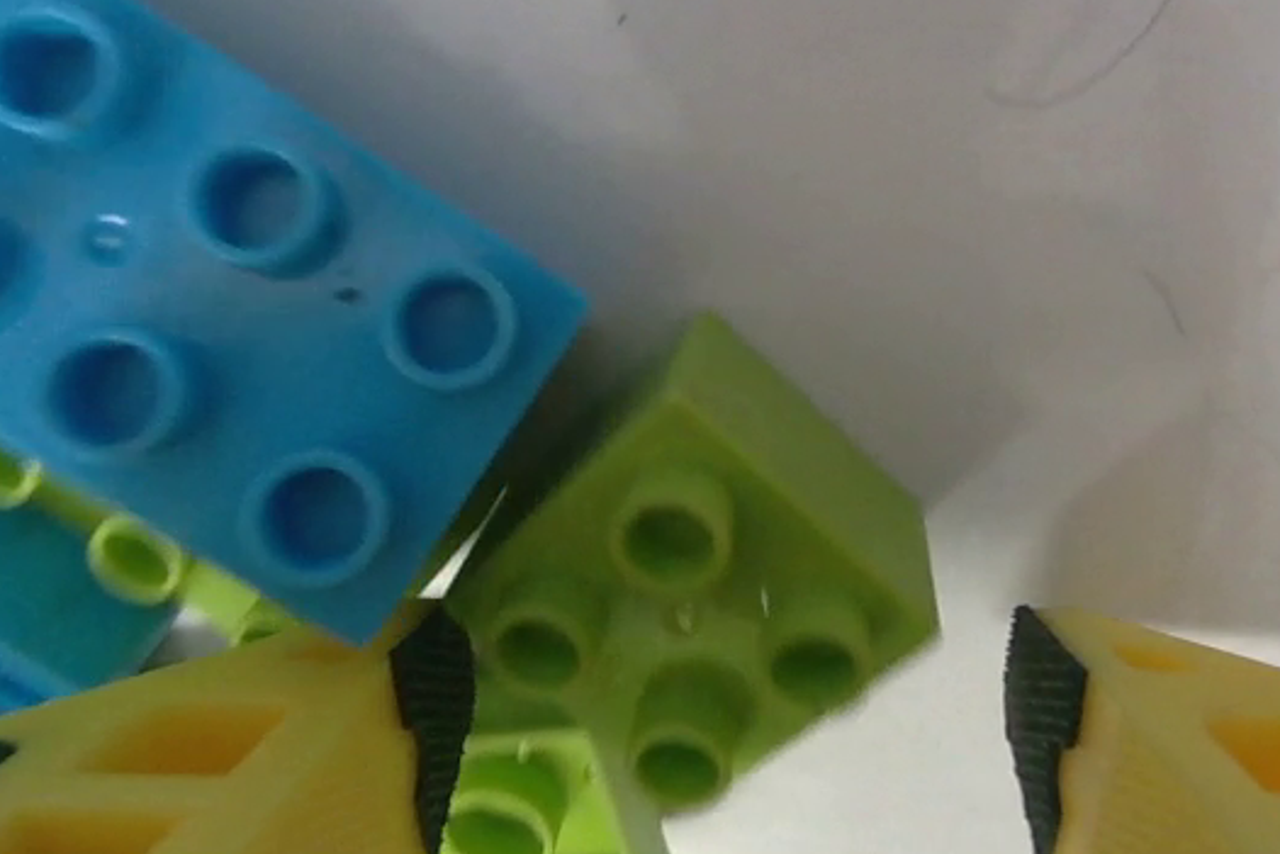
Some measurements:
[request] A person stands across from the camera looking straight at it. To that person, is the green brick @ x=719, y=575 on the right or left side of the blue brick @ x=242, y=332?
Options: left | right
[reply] left
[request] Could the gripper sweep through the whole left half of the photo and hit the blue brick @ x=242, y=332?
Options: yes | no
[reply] yes
